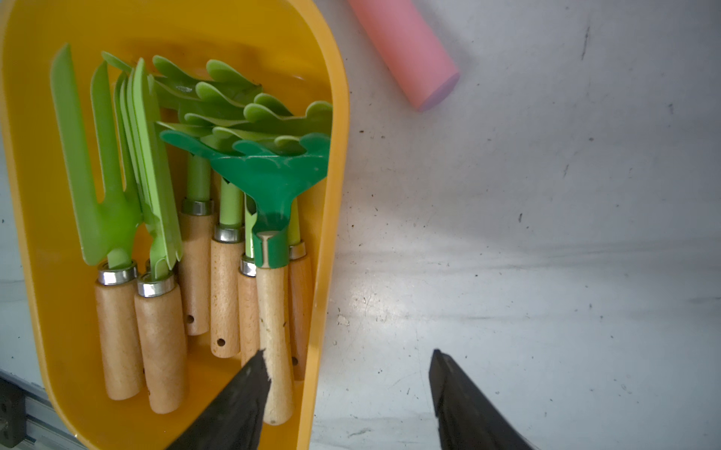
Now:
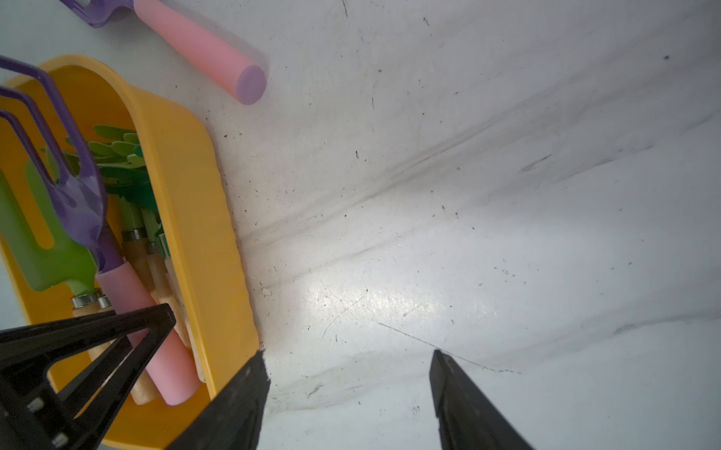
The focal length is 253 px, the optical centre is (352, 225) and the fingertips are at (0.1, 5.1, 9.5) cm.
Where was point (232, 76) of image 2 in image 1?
[430, 78]
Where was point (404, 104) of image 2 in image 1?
[601, 187]
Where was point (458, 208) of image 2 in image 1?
[606, 312]
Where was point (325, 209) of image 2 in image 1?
[455, 260]
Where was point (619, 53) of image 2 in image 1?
out of view
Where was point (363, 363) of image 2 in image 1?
[429, 423]
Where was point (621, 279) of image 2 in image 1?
out of view
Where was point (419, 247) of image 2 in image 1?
[544, 335]
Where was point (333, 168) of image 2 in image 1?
[485, 221]
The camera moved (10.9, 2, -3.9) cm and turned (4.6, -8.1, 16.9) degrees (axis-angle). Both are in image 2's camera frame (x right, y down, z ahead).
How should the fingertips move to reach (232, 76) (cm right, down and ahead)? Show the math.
Same point in image 1: (430, 78)
Lens distortion: small
Corrected for the turn = (430, 78) rotated by (-4.6, 8.1, -16.9) degrees = (422, 77)
Shift in x = 422 − 232 = 190 px
Pixels from centre = 422 − 352 = 70 px
Depth = (focal length × move right − pixels from centre × move ahead) ÷ shift = (253 × 10.9 − 70 × (-3.9)) ÷ 190 = (2757.7 − (-273)) ÷ 190 = 3030.7 ÷ 190 = 16.0 cm
Right of the camera ≈ -7.5 cm
Down from the camera ≈ -8.8 cm
From the fingertips = (right, down, depth) − fingertips = (-7.5, -8.8, 16.0) − (0.1, 5.1, 9.5) = (-7.6, -13.9, 6.5) cm
Is that point where the fingertips would close? no
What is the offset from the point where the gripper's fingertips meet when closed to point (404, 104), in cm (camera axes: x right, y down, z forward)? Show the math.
Same point in image 1: (601, 187)
Lens distortion: small
Corrected for the turn = (601, 187) rotated by (-4.6, 8.1, -16.9) degrees = (652, 117)
Shift in x = 652 − 404 = 248 px
Pixels from centre = 652 − 352 = 300 px
Depth = (focal length × move right − pixels from centre × move ahead) ÷ shift = (253 × 10.9 − 300 × (-3.9)) ÷ 248 = (2757.7 − (-1170)) ÷ 248 = 3927.7 ÷ 248 = 15.8 cm
Right of the camera ≈ 3.3 cm
Down from the camera ≈ -7.1 cm
From the fingertips = (right, down, depth) − fingertips = (3.3, -7.1, 15.8) − (0.1, 5.1, 9.5) = (3.2, -12.2, 6.3) cm
Is that point where the fingertips would close? no
